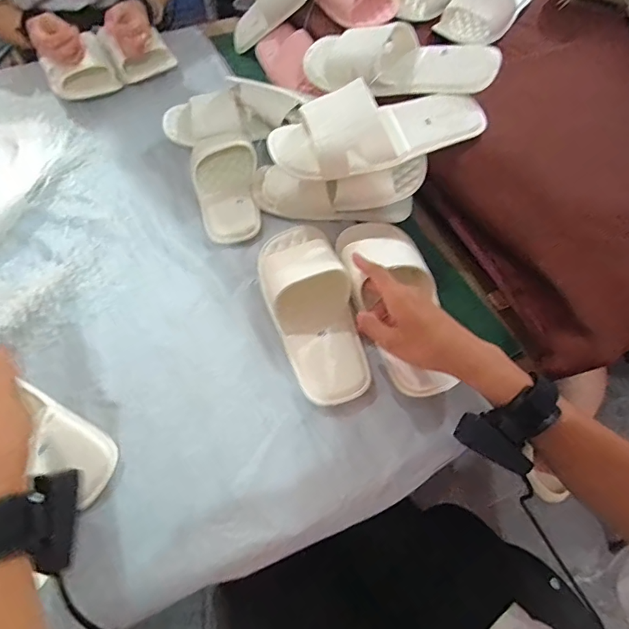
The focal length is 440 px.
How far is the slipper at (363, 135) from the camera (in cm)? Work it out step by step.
Edge pixels: (277, 164), (469, 96)
Physical size across the view ≈ 26.4 cm
Size in pixels = sqrt((469 - 277)^2 + (164 - 96)^2) = 204 px
Depth = focal length * physical size / size in pixels = 440 * 26.4 / 204 = 56.9 cm
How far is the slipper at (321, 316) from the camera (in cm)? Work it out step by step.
Edge pixels: (283, 231), (352, 400)
Physical size across the view ≈ 22.4 cm
Size in pixels = sqrt((352 - 283)^2 + (400 - 231)^2) = 183 px
Depth = focal length * physical size / size in pixels = 440 * 22.4 / 183 = 53.9 cm
